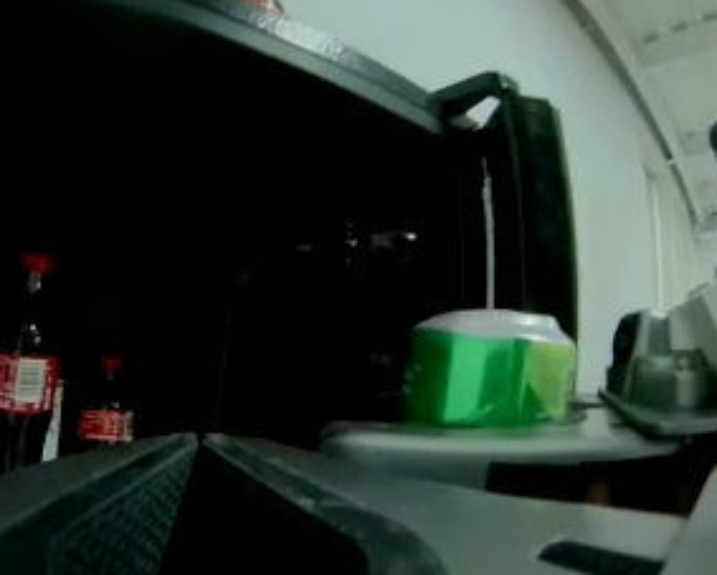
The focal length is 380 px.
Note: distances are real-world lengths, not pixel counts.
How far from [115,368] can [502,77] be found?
42.8 cm

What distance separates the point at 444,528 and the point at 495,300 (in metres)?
0.194

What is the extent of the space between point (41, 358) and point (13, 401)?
3.9cm

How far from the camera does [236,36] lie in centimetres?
15.6

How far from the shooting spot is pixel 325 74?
19.2cm

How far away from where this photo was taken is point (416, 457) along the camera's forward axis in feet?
0.404

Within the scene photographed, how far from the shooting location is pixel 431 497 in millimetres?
82

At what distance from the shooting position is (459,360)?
0.489 feet

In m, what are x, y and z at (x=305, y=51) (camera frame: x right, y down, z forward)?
(-0.019, -0.123, 0.183)

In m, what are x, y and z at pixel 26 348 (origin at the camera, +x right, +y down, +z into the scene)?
(-0.231, 0.051, 0.204)

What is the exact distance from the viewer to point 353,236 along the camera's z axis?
287 millimetres

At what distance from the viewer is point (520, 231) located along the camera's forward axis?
0.246 meters

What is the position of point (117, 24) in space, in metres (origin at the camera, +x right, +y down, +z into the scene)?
(-0.097, -0.122, 0.125)

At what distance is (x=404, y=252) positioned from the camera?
11.03 inches

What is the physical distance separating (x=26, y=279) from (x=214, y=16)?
0.238 meters

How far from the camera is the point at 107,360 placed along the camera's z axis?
0.337 m
